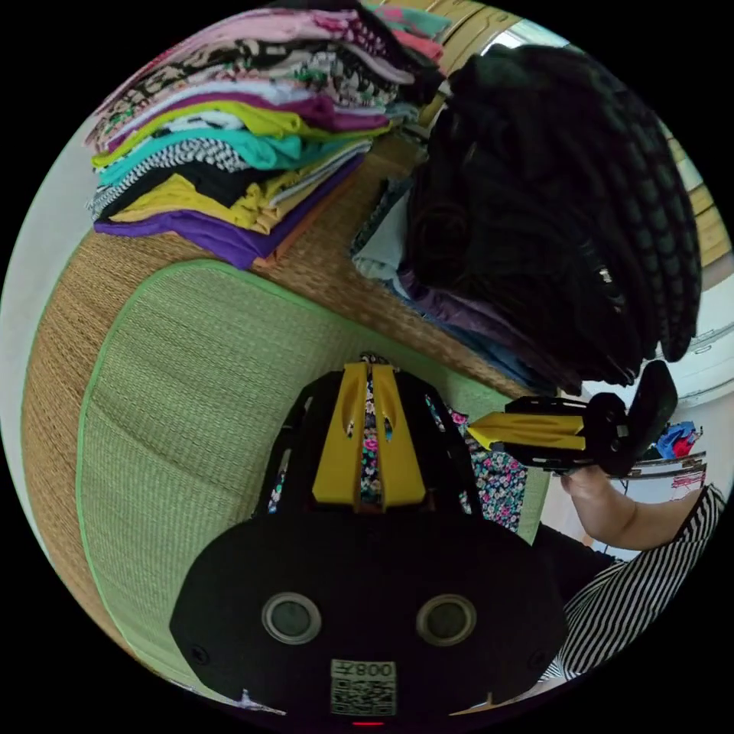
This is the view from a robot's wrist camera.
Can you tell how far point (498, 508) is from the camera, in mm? 178 millimetres
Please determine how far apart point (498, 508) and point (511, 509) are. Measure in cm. 2.3 centimetres
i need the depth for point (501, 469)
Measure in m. 0.185 metres
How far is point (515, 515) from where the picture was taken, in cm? 18.2 centimetres
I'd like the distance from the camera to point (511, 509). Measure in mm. 181 millimetres
